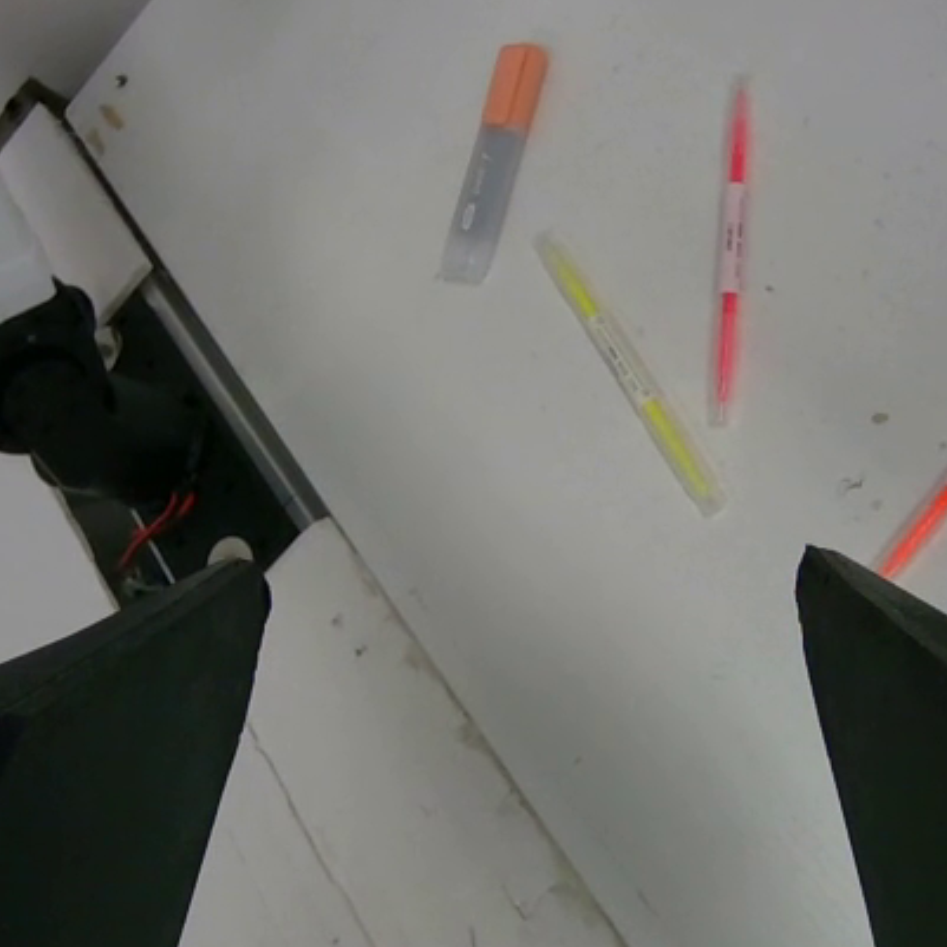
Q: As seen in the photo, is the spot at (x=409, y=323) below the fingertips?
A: Nope.
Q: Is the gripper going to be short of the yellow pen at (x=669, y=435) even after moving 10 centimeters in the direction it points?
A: Yep.
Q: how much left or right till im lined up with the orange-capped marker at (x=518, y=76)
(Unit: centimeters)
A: It comes to 1.4 centimeters left.
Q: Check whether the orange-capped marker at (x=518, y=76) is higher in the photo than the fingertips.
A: Yep.
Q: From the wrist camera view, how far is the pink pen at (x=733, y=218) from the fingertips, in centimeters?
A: 27.5 centimeters away.
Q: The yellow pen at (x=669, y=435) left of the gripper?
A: Nope.
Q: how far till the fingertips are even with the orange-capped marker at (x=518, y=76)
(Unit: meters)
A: Around 0.339 meters forward.
